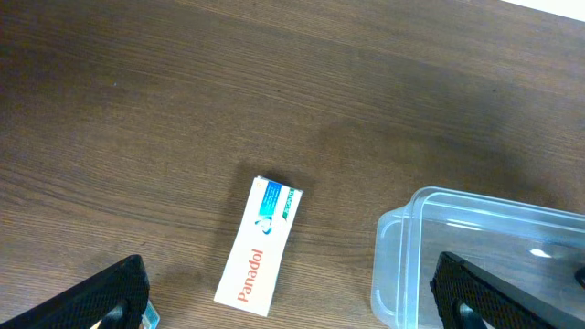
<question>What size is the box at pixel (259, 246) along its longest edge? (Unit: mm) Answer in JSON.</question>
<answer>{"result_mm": 122}</answer>
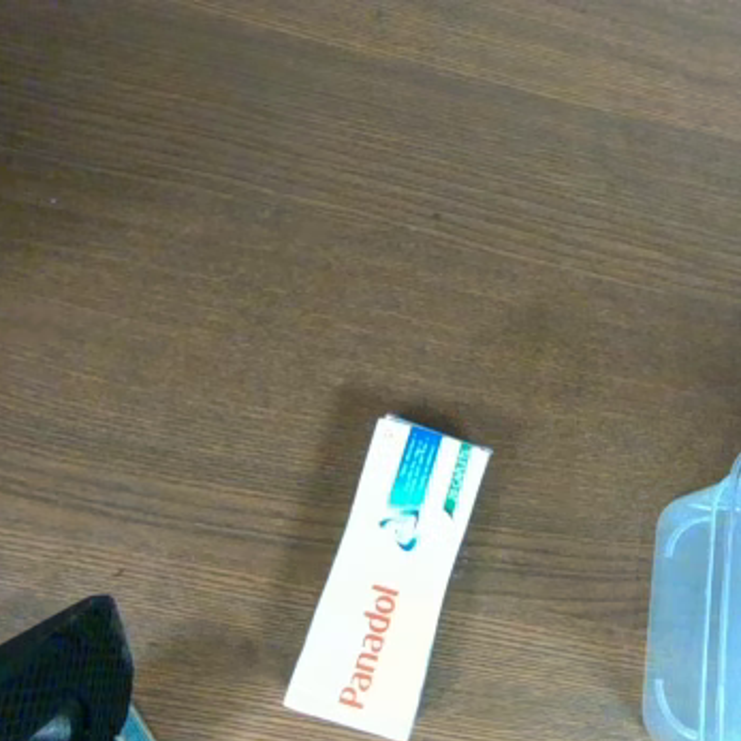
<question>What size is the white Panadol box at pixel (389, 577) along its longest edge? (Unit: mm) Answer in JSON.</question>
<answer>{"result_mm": 121}</answer>
